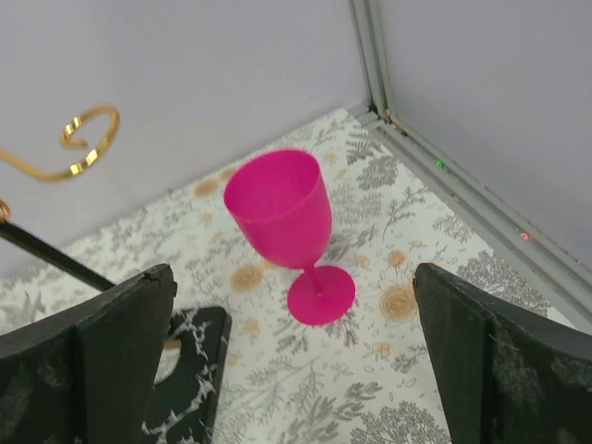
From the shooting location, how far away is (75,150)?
585 mm

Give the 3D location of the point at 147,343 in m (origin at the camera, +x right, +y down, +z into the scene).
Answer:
(-0.043, 0.035, 0.124)

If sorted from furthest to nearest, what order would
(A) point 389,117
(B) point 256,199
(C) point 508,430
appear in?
(A) point 389,117 > (B) point 256,199 > (C) point 508,430

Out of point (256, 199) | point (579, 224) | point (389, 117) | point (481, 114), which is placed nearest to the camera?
point (256, 199)

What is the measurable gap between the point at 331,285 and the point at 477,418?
0.37 metres

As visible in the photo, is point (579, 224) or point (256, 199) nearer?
point (256, 199)

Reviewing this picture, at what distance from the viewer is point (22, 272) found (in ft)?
2.15

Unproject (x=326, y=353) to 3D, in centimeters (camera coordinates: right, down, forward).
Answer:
(3.0, 12.7, 41.5)

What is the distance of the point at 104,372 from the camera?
0.320 ft

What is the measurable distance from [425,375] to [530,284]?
0.439 ft

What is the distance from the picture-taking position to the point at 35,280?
0.63 m

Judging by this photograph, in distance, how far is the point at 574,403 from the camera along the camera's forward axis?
0.213ft

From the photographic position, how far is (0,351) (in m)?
0.07

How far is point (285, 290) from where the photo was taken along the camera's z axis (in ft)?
1.58

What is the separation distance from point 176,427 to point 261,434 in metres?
0.08

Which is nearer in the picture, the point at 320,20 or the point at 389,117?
the point at 320,20

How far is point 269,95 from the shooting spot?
0.64 meters

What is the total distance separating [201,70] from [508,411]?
58.0cm

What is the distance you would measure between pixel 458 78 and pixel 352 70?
0.22 m

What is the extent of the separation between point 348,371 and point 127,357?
0.32 metres

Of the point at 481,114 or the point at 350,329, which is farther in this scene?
the point at 481,114

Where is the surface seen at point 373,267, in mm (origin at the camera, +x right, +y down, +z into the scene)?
(84, 49, 466)

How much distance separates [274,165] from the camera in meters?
0.38
